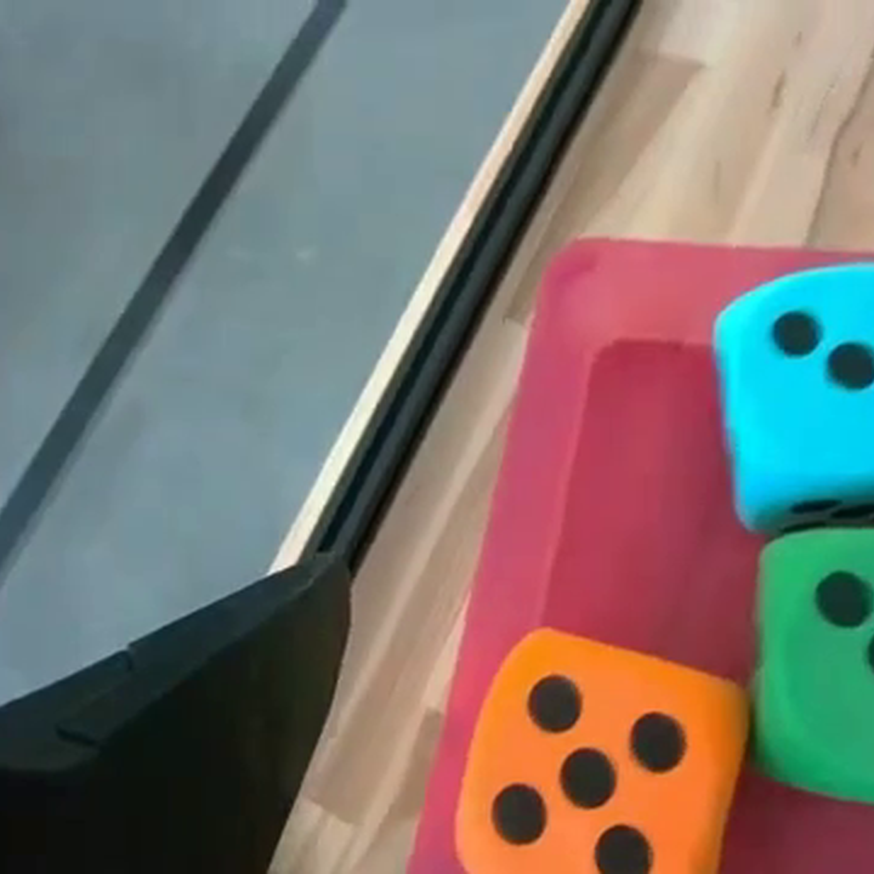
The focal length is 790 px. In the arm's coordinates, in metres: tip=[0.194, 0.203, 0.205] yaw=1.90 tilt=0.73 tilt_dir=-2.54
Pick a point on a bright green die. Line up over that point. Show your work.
Bright green die: at (850, 744)
Spot straight below the gripper: (700, 660)
Error right in the image: about 0.041 m
Error up in the image: about -0.023 m
Image right, in the arm's axes = (cos(yaw), sin(yaw)) = (cos(1.90), sin(1.90)) = (-0.323, 0.946)
Image up, in the arm's axes = (-sin(yaw), cos(yaw)) = (-0.946, -0.323)
Move = error right * image right + error up * image up = 0.041 * (-0.323, 0.946) + (-0.023) * (-0.946, -0.323) = (0.009, 0.046) m
Target = tip + move = (0.194, 0.203) + (0.009, 0.046) = (0.203, 0.249) m
Distance to move = sqrt(0.009^2 + 0.046^2) = 0.047 m
Lined up before moving (within 0.02 m)? 0.047 >= 0.02, so no
